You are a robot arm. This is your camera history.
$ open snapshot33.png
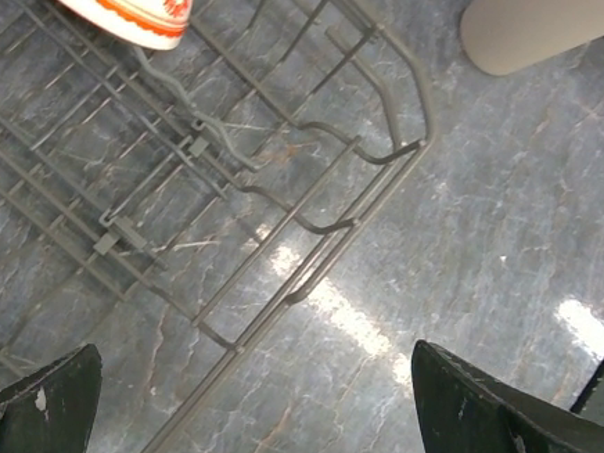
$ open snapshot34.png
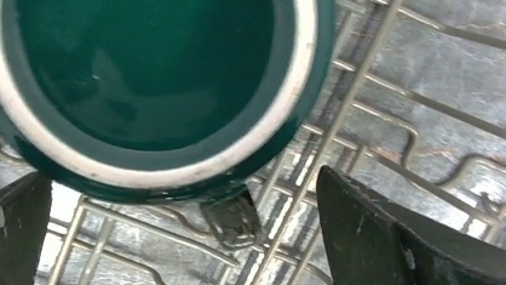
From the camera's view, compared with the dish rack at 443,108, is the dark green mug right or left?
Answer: Left.
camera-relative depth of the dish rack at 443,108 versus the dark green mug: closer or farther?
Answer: Farther.
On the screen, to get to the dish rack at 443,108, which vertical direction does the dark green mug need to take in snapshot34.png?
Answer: Down.
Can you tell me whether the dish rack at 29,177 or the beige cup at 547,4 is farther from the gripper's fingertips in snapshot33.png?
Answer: The beige cup.
